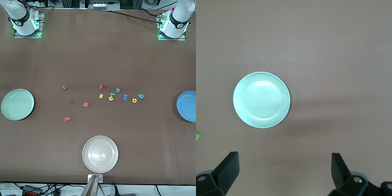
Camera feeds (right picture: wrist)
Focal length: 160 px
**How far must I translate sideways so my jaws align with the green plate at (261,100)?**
11.3 cm to the left or so.

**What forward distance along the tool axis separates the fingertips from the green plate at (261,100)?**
Approximately 40.9 cm.

